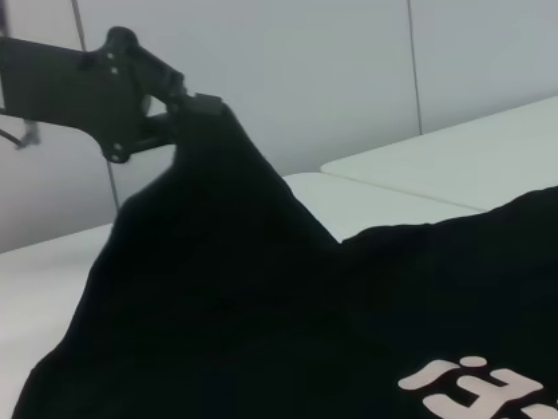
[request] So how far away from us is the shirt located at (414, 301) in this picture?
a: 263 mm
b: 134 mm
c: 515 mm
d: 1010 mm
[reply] c
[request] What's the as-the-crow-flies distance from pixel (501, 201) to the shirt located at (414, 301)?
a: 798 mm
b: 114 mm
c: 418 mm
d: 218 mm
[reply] d
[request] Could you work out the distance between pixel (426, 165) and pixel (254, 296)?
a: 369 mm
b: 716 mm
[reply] a
